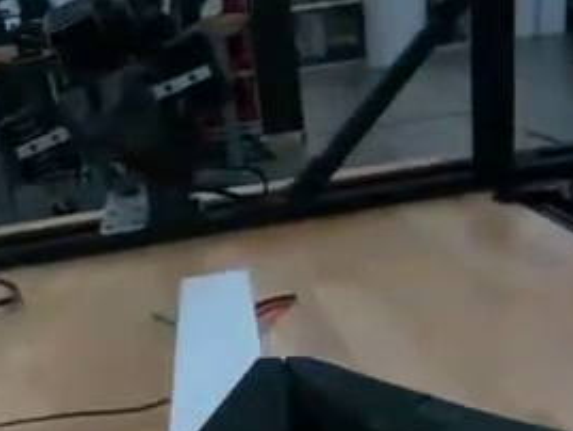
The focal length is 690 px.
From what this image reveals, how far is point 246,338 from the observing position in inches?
15.85

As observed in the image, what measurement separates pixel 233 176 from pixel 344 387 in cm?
73.2

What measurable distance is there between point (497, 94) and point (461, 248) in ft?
0.690

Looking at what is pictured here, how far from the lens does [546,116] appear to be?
141.46 inches

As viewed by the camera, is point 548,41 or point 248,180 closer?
point 248,180

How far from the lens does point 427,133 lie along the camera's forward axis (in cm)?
405.6

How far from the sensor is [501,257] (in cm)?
61.1

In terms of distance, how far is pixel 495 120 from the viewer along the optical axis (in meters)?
0.775

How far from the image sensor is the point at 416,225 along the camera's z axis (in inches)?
28.07

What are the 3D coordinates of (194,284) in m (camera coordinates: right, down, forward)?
(-0.067, 0.050, 0.492)

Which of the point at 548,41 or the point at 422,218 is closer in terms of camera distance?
the point at 422,218

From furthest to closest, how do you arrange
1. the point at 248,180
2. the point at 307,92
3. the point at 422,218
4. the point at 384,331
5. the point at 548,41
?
the point at 548,41, the point at 307,92, the point at 248,180, the point at 422,218, the point at 384,331

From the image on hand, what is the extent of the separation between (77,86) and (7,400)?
24.7 cm

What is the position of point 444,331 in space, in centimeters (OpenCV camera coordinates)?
(11.1, 8.3, 49.4)

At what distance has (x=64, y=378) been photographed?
48.2 centimetres

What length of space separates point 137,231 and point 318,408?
0.680 metres

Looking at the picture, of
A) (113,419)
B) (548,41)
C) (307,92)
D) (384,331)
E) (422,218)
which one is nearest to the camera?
(113,419)

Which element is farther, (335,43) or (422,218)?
(335,43)

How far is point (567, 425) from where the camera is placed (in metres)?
0.381

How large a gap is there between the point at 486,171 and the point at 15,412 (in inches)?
22.25

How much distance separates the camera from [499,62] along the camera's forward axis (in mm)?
753

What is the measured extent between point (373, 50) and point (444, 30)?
448.1 cm

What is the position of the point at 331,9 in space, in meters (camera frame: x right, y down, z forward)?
(0.301, -1.437, 5.016)
